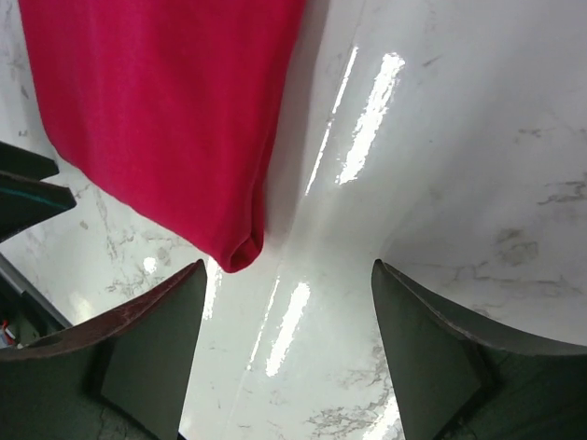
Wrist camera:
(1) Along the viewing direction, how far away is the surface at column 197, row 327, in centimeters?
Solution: Roughly 13.6 centimeters from the viewpoint.
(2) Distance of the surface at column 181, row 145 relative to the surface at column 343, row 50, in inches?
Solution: 3.0 inches
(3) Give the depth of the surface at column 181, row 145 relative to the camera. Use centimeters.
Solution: The surface at column 181, row 145 sits about 15.3 centimeters away.
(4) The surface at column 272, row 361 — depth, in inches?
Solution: The surface at column 272, row 361 sits about 8.2 inches away.
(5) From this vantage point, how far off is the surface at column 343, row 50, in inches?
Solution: Around 5.2 inches.
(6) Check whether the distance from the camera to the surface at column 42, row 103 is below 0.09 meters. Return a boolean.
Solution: false
